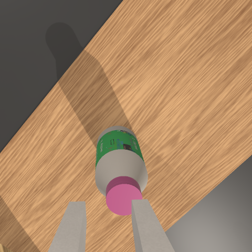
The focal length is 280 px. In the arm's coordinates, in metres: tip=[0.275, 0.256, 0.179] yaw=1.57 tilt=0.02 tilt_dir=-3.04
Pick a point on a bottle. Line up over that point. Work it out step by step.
Bottle: pixel (119, 169)
Going straight down, the gripper lands at: (105, 96)
Error right in the image ≈ 0.011 m
Error up in the image ≈ -0.043 m
Image right, in the arm's axes = (cos(yaw), sin(yaw)) = (cos(1.57), sin(1.57)) = (0.001, 1.000)
Image up, in the arm's axes = (-sin(yaw), cos(yaw)) = (-1.000, 0.001)
Move = error right * image right + error up * image up = 0.011 * (0.001, 1.000) + (-0.043) * (-1.000, 0.001) = (0.043, 0.011) m
New position = tip + move = (0.275, 0.256) + (0.043, 0.011) = (0.318, 0.267) m
Distance to move = sqrt(0.043^2 + 0.011^2) = 0.044 m
Lined up before moving (within 0.02 m)? 0.044 >= 0.02, so no
